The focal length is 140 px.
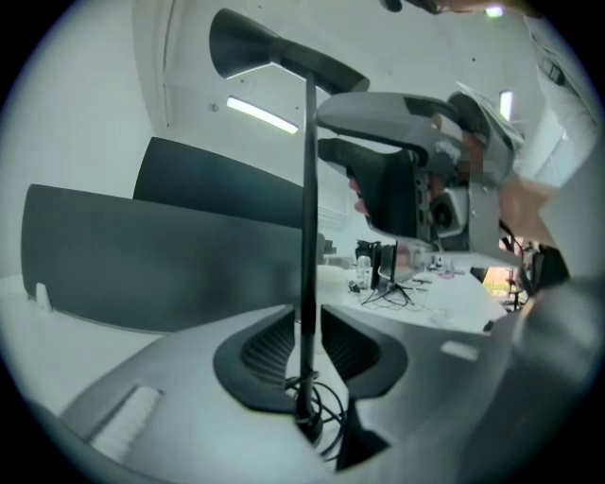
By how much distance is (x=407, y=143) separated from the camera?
8.1 centimetres

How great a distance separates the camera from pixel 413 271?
0.657 metres

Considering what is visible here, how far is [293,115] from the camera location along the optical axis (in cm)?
225.8

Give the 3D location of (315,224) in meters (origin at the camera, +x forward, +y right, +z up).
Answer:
(0.108, 0.009, 0.011)

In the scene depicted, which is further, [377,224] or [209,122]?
[209,122]

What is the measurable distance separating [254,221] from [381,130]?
0.905ft

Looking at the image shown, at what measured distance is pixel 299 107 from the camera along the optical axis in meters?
2.069

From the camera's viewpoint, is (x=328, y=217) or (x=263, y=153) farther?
(x=328, y=217)

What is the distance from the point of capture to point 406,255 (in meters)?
0.542

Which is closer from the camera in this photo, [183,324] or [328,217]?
[183,324]

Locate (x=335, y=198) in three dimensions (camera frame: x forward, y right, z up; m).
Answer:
(4.393, 0.990, 1.315)

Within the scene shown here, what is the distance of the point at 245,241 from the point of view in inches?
11.41

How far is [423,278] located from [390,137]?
4.869 feet

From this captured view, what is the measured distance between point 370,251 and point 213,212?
2559mm

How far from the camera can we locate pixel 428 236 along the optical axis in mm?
104

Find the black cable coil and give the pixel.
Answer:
[317,406]

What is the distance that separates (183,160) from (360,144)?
371.8cm

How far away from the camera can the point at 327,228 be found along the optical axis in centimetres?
483.7
